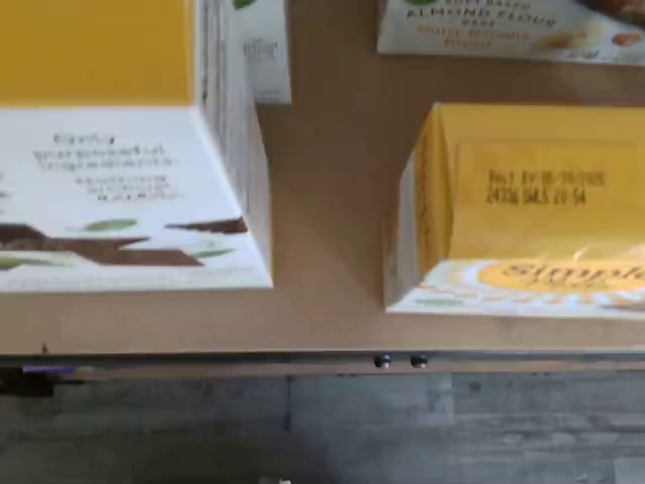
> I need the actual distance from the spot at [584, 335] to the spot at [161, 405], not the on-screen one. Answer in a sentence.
distance from the spot at [584, 335] to the spot at [161, 405] is roughly 82.3 centimetres
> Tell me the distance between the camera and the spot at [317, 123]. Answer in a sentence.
The picture puts the spot at [317, 123] at a depth of 30.9 centimetres.
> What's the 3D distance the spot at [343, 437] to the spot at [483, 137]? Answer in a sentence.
A string stretched from the spot at [343, 437] to the spot at [483, 137] would measure 87.5 centimetres.
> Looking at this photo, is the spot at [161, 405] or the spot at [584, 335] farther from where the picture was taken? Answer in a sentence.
Comparing the spot at [584, 335] and the spot at [161, 405], the more distant object is the spot at [161, 405].
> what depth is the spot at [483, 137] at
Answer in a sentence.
Along the camera's viewing axis, the spot at [483, 137] is 16.5 centimetres out.
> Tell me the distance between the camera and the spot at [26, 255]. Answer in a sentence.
The distance between the lens and the spot at [26, 255] is 19.5 centimetres.
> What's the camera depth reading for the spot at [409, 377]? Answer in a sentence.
The estimated depth of the spot at [409, 377] from the camera is 99.7 centimetres.
